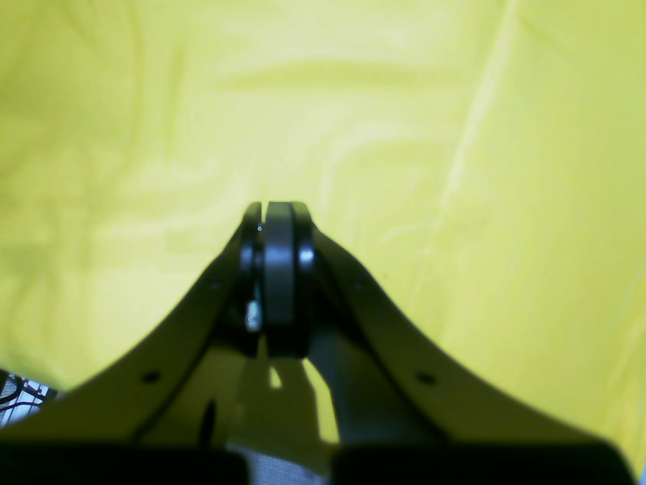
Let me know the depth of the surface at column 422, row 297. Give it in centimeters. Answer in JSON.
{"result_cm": 23.7}
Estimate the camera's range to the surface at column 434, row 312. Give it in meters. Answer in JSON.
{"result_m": 0.240}
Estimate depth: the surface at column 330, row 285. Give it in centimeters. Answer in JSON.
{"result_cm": 8.7}
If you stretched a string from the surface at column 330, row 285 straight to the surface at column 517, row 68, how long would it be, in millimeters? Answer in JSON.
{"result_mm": 271}
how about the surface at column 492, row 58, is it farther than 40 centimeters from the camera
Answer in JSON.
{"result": false}
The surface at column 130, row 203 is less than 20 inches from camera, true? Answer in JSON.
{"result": true}
